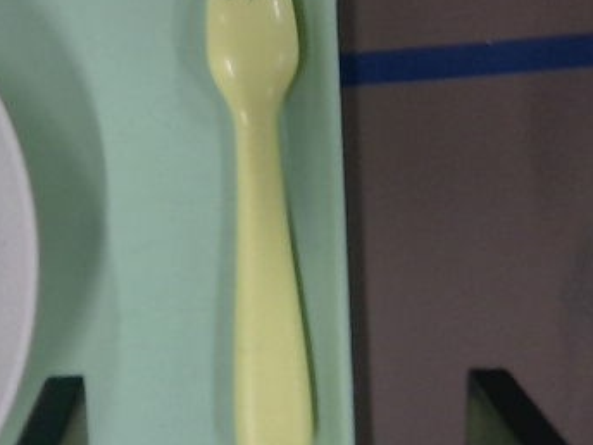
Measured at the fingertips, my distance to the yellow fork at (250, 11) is 4 in.
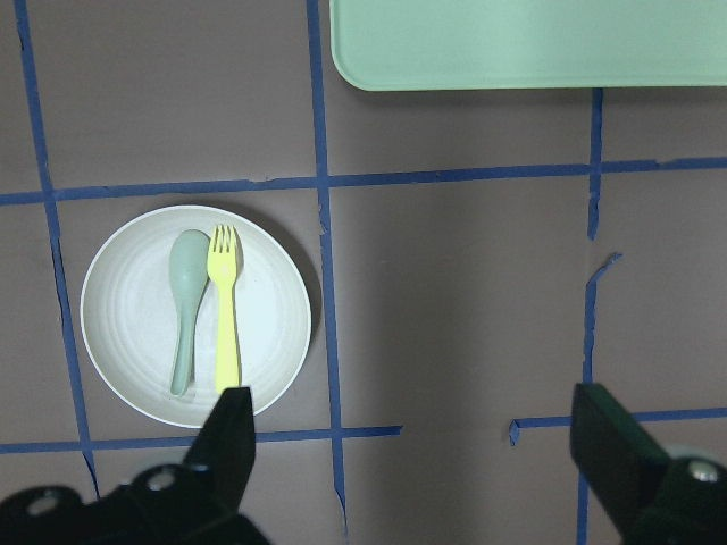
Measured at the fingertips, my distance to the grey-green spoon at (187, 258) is 14 in.
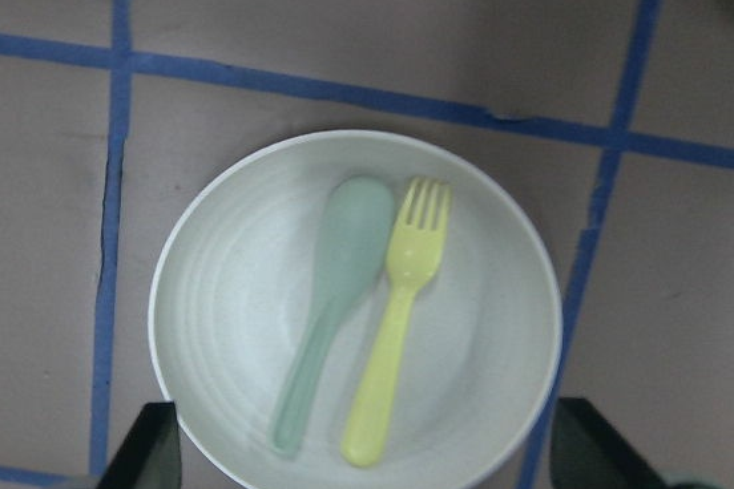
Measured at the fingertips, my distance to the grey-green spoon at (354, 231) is 7 in.
